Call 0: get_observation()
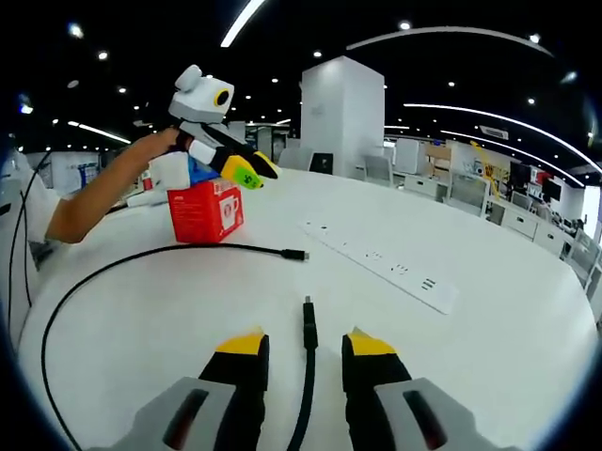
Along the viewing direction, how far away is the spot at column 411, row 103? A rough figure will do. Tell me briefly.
It's 135 inches away.

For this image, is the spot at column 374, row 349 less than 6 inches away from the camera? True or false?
true

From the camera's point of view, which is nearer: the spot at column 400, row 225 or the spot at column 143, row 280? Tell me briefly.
Going with the spot at column 143, row 280.

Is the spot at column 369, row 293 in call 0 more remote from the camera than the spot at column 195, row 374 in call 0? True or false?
true

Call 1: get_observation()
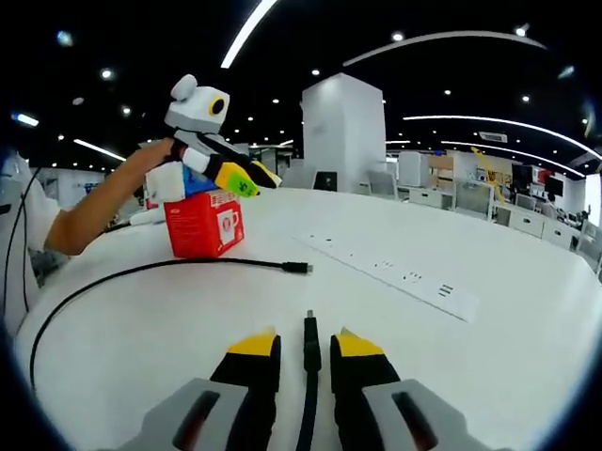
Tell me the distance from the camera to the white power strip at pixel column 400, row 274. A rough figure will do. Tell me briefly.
Its depth is about 8 inches.

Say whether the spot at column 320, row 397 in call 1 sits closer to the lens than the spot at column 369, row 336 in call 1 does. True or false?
true

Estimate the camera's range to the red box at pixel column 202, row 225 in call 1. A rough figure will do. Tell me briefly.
9 inches or so.

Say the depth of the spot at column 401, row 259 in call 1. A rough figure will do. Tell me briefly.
It's about 9 inches away.

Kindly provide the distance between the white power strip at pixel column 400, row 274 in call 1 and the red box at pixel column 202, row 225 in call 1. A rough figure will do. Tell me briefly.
Roughly 10 inches.

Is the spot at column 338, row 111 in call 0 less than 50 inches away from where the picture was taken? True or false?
false

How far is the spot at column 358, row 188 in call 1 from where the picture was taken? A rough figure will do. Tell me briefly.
About 98 inches.

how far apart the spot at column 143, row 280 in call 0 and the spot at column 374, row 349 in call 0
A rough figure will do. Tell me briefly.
roughly 10 inches

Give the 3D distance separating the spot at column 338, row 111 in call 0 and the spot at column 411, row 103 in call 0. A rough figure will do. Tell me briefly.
Around 113 inches.

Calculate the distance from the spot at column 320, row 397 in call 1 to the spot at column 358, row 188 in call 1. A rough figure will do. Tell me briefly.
It's about 103 inches.

